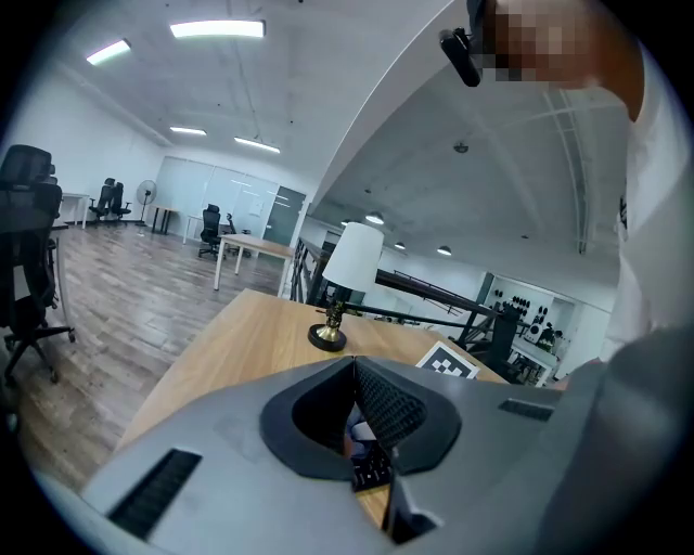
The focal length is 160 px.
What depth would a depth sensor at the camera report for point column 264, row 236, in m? 4.38
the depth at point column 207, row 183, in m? 3.31
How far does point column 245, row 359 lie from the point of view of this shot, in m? 0.31
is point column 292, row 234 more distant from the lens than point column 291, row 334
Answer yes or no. Yes
